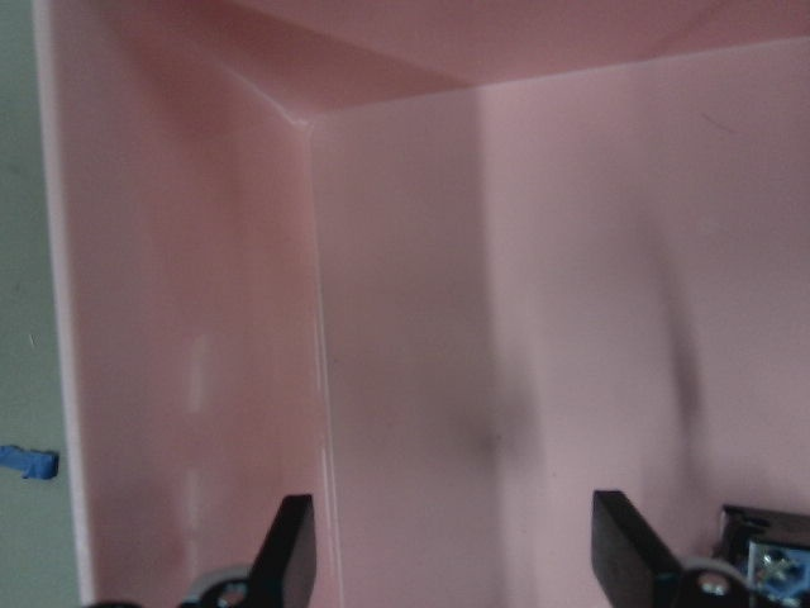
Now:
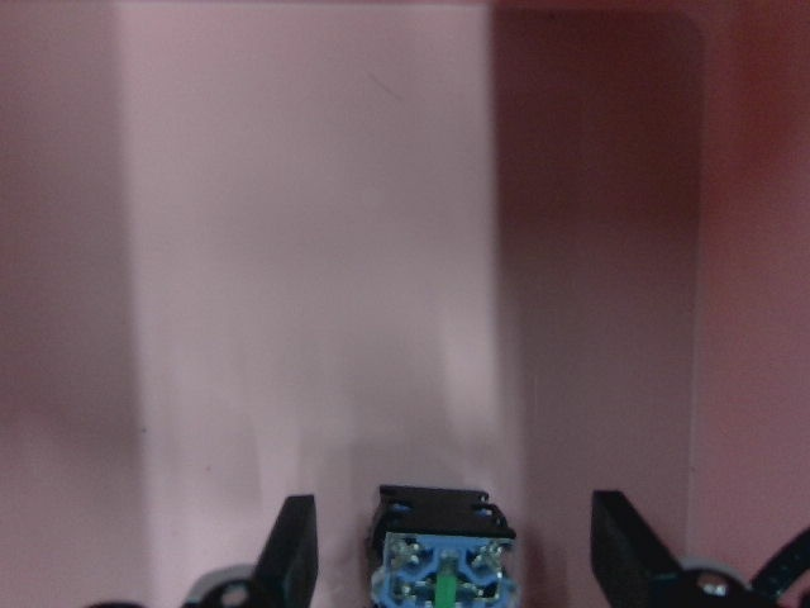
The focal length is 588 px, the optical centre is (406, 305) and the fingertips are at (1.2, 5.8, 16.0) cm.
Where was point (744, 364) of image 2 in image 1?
out of view
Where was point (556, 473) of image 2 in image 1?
out of view
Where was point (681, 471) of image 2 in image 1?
out of view
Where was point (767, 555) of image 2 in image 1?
out of view
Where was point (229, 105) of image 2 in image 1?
[570, 162]
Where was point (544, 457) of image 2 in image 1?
out of view
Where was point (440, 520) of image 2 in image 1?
[806, 538]
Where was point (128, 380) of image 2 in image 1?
[486, 394]
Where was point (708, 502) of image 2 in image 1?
out of view
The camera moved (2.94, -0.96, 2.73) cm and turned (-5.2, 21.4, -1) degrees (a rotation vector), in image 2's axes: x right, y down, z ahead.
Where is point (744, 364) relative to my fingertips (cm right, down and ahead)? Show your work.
In image 1: out of view, so can't triangulate
Depth ≈ 16.0 cm
Right of the camera = (x − centre x) × depth / focal length = (744 − 406) × 16.0 / 588 = 9.2 cm
Down from the camera = (y − centre y) × depth / focal length = (364 − 305) × 16.0 / 588 = 1.6 cm
Offset = (right, down, depth) − fingertips = (9.2, 1.6, 16.0) − (1.2, 5.8, 16.0) = (8.0, -4.2, 0.0) cm
If I closed now, would that point be between the fingertips? no
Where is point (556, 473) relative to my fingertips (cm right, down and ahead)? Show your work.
In image 1: out of view, so can't triangulate
Depth ≈ 17.2 cm
Right of the camera = (x − centre x) × depth / focal length = (556 − 406) × 17.2 / 588 = 4.4 cm
Down from the camera = (y − centre y) × depth / focal length = (473 − 305) × 17.2 / 588 = 4.9 cm
Offset = (right, down, depth) − fingertips = (4.4, 4.9, 17.2) − (1.2, 5.8, 16.0) = (3.2, -0.9, 1.2) cm
If I closed now, would that point be between the fingertips? maybe
